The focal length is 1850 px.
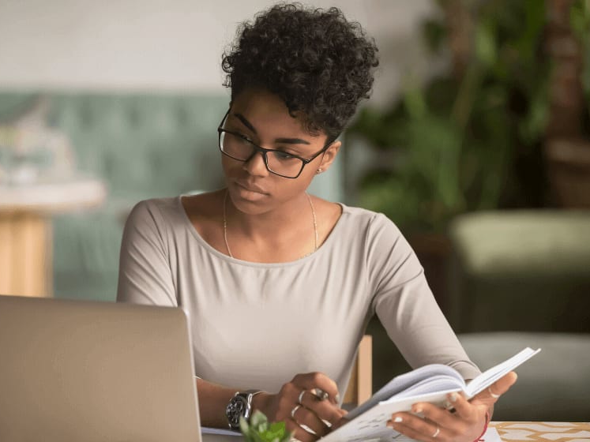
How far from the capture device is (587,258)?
6.32 m

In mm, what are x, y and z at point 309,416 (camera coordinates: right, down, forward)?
(18, 254, 2403)

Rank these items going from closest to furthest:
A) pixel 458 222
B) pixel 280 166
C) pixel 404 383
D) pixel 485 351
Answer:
pixel 404 383
pixel 280 166
pixel 485 351
pixel 458 222

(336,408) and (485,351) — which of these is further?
(485,351)

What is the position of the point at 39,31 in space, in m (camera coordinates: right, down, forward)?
(-1.42, -1.06, 10.27)

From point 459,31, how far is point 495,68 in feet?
2.01

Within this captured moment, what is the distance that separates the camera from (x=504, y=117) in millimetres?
9804

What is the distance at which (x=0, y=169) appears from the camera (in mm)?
7700

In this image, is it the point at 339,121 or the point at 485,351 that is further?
the point at 485,351

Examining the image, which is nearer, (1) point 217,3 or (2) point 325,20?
(2) point 325,20

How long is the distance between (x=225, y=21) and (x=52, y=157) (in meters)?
2.36

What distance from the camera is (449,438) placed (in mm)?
2397

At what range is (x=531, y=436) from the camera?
8.79ft

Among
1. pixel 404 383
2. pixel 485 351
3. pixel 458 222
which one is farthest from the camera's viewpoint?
pixel 458 222

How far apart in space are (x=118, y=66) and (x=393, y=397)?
833 cm

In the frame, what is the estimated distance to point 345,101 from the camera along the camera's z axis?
9.43 ft

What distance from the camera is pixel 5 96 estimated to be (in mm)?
9879

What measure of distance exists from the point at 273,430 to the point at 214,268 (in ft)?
3.90

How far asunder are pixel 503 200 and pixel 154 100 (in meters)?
2.03

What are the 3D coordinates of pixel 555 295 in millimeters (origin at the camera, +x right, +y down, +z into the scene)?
(879, 252, 6250)

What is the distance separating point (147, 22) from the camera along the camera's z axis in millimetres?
10349

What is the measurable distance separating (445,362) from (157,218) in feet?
2.02

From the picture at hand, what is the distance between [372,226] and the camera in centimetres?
326
